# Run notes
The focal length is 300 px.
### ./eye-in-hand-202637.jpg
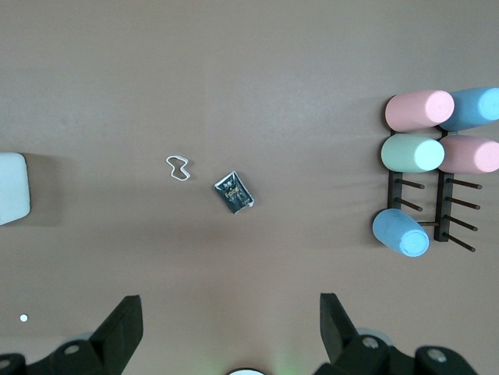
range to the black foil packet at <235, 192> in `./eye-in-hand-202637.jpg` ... 634 mm.
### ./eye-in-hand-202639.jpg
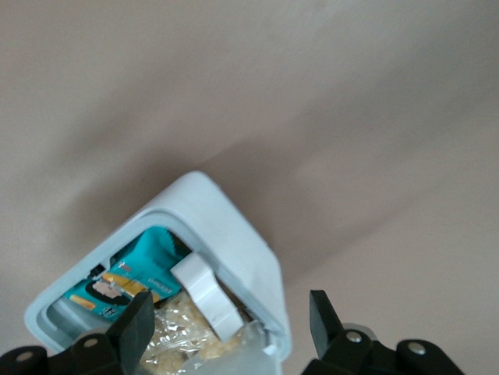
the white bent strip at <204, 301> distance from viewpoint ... 181 mm.
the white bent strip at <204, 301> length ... 57 mm.
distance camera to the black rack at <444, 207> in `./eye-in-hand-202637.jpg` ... 644 mm.
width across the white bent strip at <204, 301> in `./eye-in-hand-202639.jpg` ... 18 mm.
